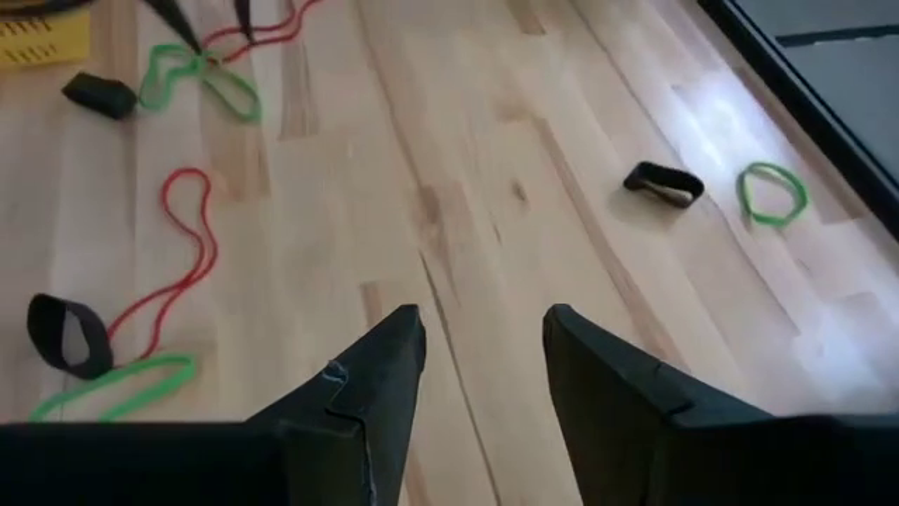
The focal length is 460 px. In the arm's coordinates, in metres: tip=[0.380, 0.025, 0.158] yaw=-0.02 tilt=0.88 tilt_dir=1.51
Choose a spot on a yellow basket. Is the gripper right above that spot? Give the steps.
Yellow basket: at (42, 41)
Spot straight below the gripper: (449, 432)
Offset right in the image ~ -0.298 m
Offset up in the image ~ 0.255 m
Image right, in the arm's axes = (cos(yaw), sin(yaw)) = (cos(-0.02), sin(-0.02)) = (1.000, -0.020)
Image up, in the arm's axes = (-sin(yaw), cos(yaw)) = (0.020, 1.000)
Move = offset right * image right + offset up * image up = -0.298 * (1.000, -0.020) + 0.255 * (0.020, 1.000) = (-0.293, 0.261) m
New position = tip + move = (0.380, 0.025) + (-0.293, 0.261) = (0.087, 0.286) m
Length of the move = sqrt((-0.293)**2 + 0.261**2) = 0.392 m
Lined up (within 0.02 m)? 0.392 >= 0.02, so no
